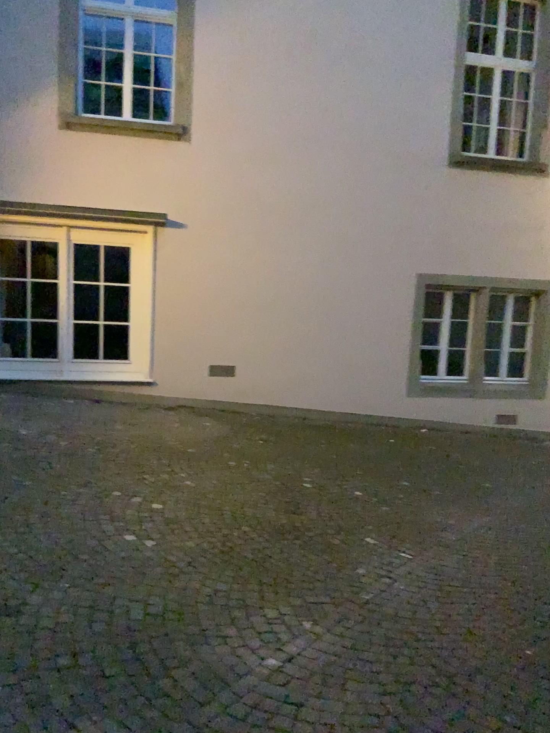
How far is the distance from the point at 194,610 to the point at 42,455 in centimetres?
233

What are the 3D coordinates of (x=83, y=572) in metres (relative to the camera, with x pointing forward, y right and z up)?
(3.07, -0.96, -1.08)

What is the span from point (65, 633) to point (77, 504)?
4.59 ft

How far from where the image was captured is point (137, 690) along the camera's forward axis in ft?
7.52

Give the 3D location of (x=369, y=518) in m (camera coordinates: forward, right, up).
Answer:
(4.47, 0.70, -1.17)

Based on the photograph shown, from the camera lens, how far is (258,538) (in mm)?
3824

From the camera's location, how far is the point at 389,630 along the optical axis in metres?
2.89

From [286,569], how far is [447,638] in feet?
3.18

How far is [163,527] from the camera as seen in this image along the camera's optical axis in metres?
3.75

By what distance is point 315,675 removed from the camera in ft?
8.16

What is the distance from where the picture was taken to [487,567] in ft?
12.2

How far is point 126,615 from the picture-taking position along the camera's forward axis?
275 centimetres

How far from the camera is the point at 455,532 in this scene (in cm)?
432

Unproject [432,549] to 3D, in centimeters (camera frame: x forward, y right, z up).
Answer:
(397, 103, -125)

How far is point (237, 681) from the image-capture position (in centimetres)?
241
